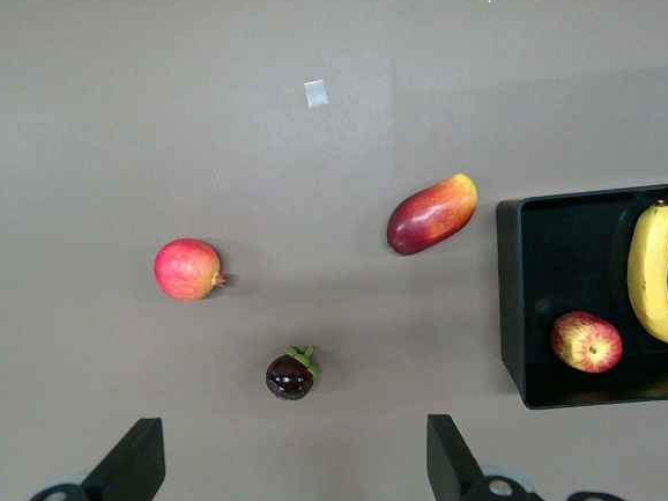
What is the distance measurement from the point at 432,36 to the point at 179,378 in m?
0.55

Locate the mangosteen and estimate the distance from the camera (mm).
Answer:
(290, 375), 559 mm

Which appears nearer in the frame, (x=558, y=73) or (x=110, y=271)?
(x=558, y=73)

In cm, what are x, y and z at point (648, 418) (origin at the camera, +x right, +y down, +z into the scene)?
(42.8, 22.8, 60.8)

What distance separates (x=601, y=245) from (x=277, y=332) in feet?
1.42

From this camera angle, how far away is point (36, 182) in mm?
576

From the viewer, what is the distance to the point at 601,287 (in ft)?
1.90

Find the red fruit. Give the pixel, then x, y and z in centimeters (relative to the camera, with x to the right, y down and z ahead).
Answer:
(186, 269), at (-17.3, 2.2, 52.2)

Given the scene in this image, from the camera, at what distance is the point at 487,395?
607mm

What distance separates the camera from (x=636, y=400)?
0.49 meters

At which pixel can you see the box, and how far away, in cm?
(510, 299), 52.9 cm

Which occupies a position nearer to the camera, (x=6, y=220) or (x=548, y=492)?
(x=6, y=220)

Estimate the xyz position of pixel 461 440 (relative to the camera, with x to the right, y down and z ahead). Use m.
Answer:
(0.037, 0.055, 0.128)

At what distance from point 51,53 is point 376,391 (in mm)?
602

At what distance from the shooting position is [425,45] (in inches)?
21.12

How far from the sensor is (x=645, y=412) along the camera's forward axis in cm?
60.7

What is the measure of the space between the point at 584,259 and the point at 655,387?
6.45 inches

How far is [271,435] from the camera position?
24.71 inches

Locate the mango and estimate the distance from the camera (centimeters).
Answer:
(430, 212), 51.1 centimeters

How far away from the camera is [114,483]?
0.11m

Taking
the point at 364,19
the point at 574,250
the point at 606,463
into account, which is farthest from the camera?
the point at 606,463
